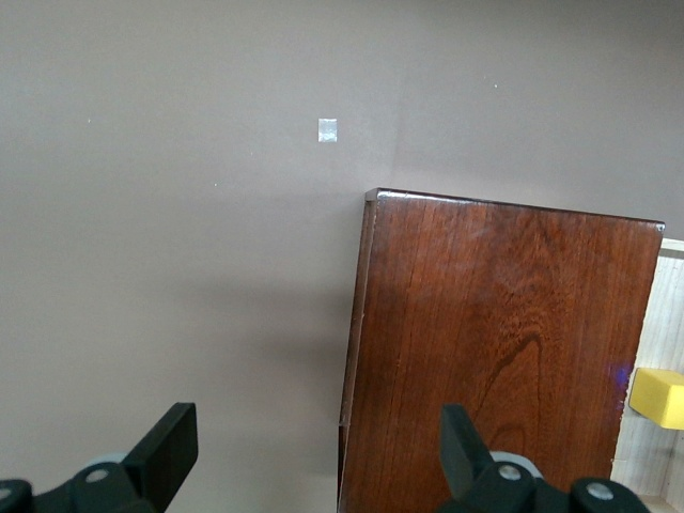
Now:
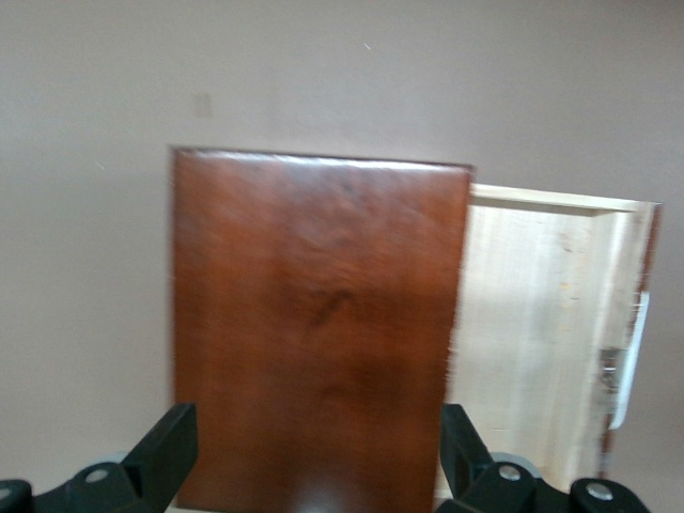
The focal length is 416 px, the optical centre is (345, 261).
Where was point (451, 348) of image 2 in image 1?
[627, 390]
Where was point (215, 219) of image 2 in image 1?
[415, 260]
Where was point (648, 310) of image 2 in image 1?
out of view
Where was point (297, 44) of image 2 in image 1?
[429, 79]
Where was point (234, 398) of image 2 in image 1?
[412, 434]
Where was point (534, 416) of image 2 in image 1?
[654, 448]
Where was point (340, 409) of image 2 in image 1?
[514, 446]
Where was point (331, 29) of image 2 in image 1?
[463, 67]
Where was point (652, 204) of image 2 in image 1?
out of view
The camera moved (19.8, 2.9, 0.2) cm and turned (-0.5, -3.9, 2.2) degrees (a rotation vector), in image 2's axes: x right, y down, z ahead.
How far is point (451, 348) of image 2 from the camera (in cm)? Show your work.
Match in image 1: (627, 390)
Lens distortion: small
With the camera's turn undone = (627, 390) rotated by (0.5, 3.9, -2.2) degrees = (675, 381)
Parallax in x = 675 - 451 = 224 px
Pixels from centre = 675 - 345 = 330 px
Depth = (focal length * move right - pixels from centre * move ahead) / parallax = (416 * 19.8 - 330 * 0.2) / 224 = (8236.8 - 66) / 224 = 8170.8 / 224 = 36.5 cm
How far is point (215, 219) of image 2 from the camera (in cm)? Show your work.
Match in image 1: (415, 260)
Lens distortion: small
With the camera's turn undone = (415, 260) rotated by (0.5, 3.9, -2.2) degrees = (444, 253)
Parallax in x = 444 - 215 = 229 px
Pixels from centre = 444 - 345 = 99 px
Depth = (focal length * move right - pixels from centre * move ahead) / parallax = (416 * 19.8 - 99 * 0.2) / 229 = (8236.8 - 19.8) / 229 = 8217 / 229 = 35.9 cm
